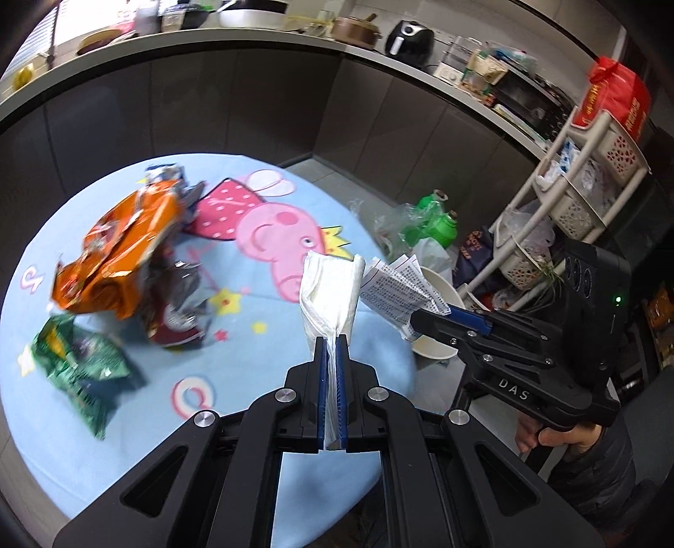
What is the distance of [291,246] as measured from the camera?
1.006ft

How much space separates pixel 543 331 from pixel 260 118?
1.21 metres

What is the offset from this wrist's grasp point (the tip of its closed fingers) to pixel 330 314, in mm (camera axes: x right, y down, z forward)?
(0, -19, 3)

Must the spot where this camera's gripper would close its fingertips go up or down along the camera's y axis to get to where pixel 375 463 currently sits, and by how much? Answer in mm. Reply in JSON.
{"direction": "down", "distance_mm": 127}

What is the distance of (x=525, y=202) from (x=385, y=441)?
119.7 cm

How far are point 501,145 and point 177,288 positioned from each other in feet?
4.31

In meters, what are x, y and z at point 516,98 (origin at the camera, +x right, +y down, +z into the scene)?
(1.001, -0.994, 0.842)

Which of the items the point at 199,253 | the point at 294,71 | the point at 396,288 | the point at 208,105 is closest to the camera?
the point at 396,288

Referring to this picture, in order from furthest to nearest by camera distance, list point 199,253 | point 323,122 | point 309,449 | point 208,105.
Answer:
point 323,122 → point 208,105 → point 199,253 → point 309,449

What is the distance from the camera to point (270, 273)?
27.6cm

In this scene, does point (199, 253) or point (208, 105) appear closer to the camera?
point (199, 253)

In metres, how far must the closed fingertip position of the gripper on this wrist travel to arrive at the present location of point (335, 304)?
0.03

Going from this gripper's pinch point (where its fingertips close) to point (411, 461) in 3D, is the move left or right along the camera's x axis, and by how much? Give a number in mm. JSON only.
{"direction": "right", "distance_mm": 19}

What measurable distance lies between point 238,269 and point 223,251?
3.1 cm

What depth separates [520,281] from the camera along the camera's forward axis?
0.74 m

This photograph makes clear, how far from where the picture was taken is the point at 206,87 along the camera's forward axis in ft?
2.03

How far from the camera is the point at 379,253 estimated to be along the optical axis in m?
0.34

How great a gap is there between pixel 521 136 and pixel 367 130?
2.672ft

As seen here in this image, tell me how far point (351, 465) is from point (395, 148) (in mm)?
1389

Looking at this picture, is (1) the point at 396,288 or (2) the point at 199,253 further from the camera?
(2) the point at 199,253

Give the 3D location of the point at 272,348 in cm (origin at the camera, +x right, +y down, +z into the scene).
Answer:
(-5.4, 6.0, 23.1)

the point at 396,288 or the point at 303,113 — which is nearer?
the point at 396,288

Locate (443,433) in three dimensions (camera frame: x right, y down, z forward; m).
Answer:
(0.033, 0.044, 0.061)

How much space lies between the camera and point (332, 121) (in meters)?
1.30

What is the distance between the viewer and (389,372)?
247 millimetres

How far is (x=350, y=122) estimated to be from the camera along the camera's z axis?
1250 mm

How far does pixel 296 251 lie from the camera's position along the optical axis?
304 mm
